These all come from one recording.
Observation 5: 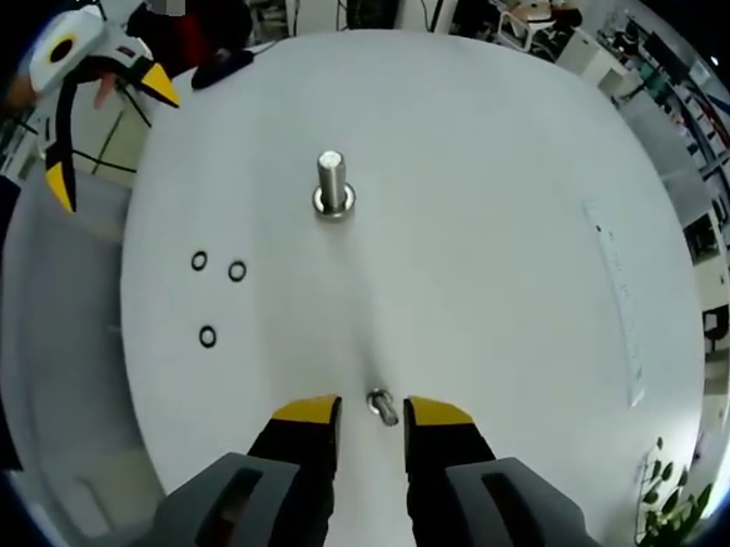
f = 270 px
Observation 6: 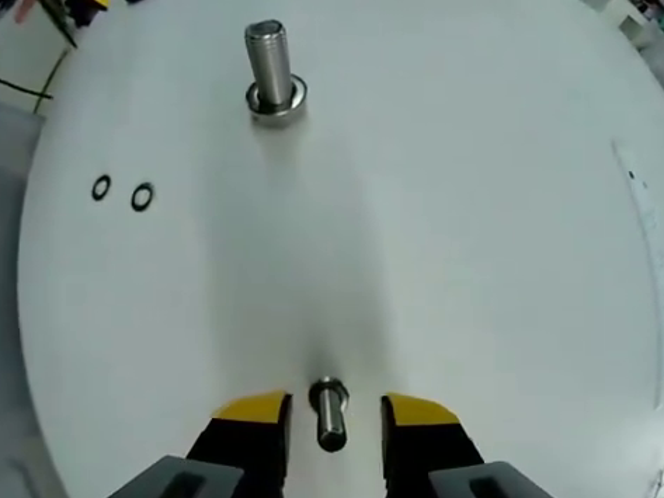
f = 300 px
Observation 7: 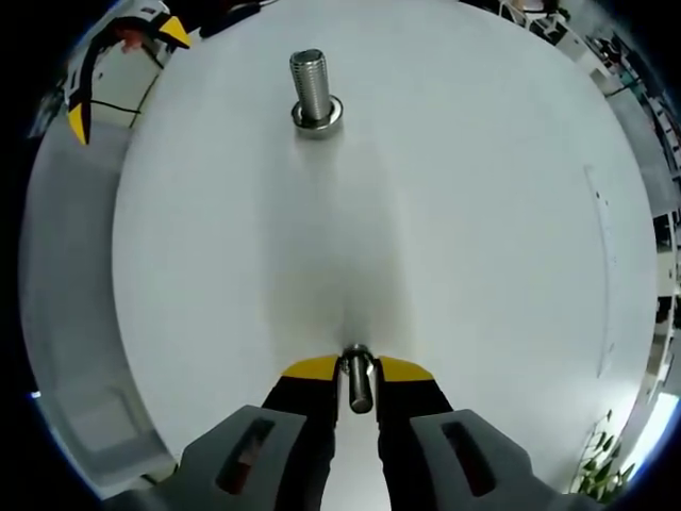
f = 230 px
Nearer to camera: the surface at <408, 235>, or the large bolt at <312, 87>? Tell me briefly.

The large bolt at <312, 87> is the nearer one.

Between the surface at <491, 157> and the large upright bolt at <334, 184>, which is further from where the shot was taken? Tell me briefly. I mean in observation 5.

The surface at <491, 157> sits farther back.

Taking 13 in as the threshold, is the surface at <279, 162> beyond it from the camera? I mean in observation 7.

No.

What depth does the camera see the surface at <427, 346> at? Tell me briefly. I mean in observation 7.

Approximately 5.3 in.

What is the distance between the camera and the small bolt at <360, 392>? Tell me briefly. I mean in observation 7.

3.3 in.

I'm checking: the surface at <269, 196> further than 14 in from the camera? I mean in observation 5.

No.

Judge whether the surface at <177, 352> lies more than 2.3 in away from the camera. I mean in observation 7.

Yes.

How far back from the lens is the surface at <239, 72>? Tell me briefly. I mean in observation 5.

It's roughly 11.5 in from the lens.

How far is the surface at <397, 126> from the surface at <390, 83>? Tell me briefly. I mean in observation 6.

Close to 1.6 in.

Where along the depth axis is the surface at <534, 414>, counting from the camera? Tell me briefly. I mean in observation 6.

Looks like 5.2 in.

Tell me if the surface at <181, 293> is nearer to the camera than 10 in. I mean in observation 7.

Yes.

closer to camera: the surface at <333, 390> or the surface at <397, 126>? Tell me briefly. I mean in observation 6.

The surface at <333, 390> is the nearer one.

